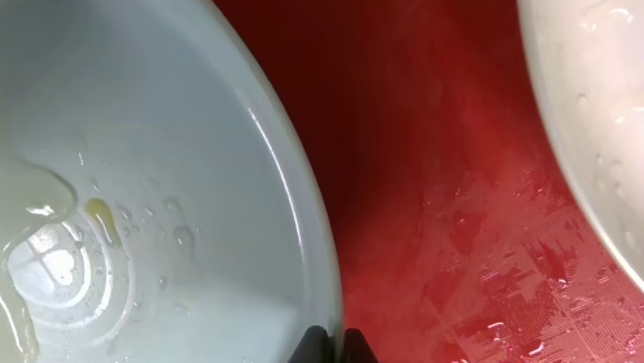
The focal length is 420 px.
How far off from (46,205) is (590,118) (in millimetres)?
137

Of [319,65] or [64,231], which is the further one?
[64,231]

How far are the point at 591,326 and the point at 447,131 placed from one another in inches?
2.25

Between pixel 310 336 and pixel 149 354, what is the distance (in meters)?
0.064

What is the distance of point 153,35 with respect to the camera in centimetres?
9.8

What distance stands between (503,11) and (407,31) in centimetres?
1.9

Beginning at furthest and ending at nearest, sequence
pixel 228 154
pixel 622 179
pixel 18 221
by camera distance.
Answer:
pixel 18 221
pixel 228 154
pixel 622 179

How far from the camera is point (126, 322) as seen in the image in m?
0.122

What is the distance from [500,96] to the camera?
3.46 inches

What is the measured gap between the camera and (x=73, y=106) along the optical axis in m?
0.110

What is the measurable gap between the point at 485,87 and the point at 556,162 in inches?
0.88

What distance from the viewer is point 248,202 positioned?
0.341 ft

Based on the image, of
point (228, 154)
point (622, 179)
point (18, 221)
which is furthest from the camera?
point (18, 221)

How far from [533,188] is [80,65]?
0.365 ft

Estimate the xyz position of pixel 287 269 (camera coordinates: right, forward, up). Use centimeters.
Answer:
(-0.9, 10.5, -2.2)

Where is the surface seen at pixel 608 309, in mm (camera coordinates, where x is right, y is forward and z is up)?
(66, 93, -29)

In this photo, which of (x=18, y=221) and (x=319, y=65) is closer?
(x=319, y=65)

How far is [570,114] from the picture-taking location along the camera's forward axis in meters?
0.079

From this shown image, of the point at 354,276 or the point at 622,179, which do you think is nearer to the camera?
the point at 622,179

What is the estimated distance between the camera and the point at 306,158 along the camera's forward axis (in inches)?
3.94

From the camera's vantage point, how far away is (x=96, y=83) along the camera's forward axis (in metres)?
0.106

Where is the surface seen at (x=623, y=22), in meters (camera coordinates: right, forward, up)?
(0.054, 0.074, 0.028)

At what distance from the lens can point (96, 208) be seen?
0.382ft
